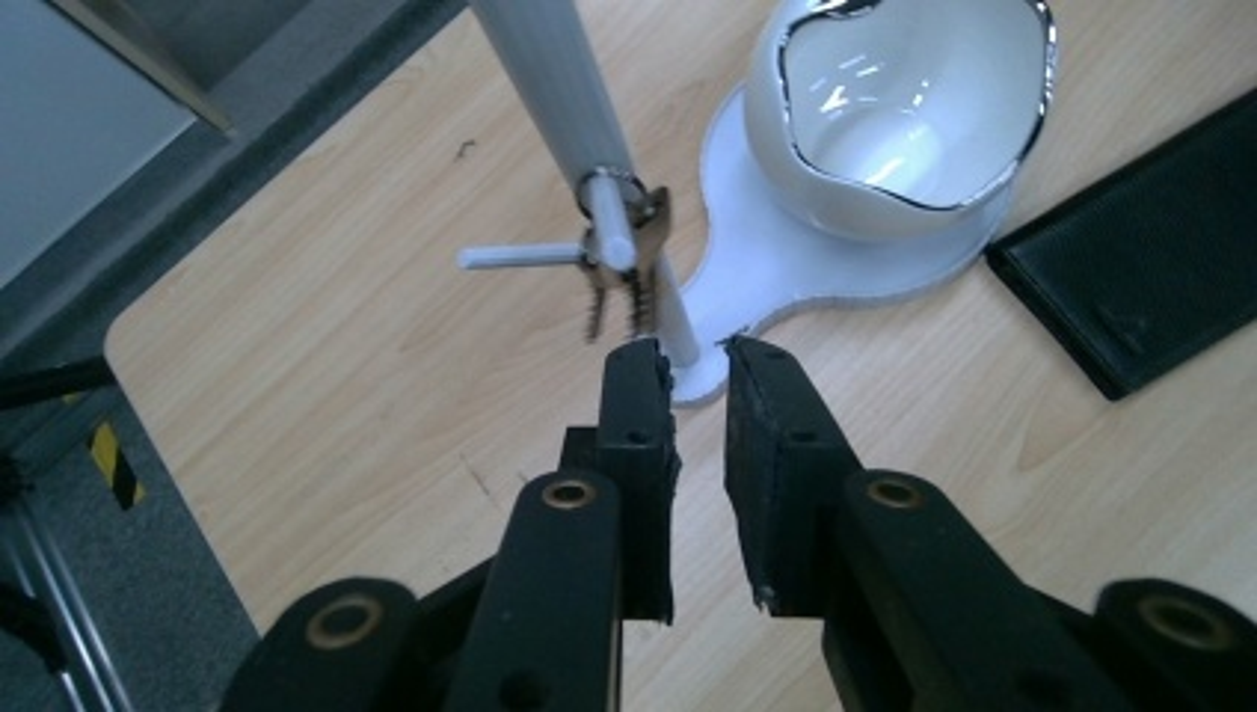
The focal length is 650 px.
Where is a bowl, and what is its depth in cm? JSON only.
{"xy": [902, 84], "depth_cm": 34.9}
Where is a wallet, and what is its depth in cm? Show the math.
Position in the image: (1128, 265)
Endpoints: (1117, 169), (1219, 340)
Size in the image = sqrt((1219 - 1117)**2 + (340 - 169)**2) = 199 px
Actual size ~ 9.5 cm
Distance = focal length * actual size / size in the image = 650 * 9.5 / 199 = 31.0 cm
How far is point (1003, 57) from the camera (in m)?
0.30
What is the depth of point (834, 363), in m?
0.34
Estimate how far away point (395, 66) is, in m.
1.28
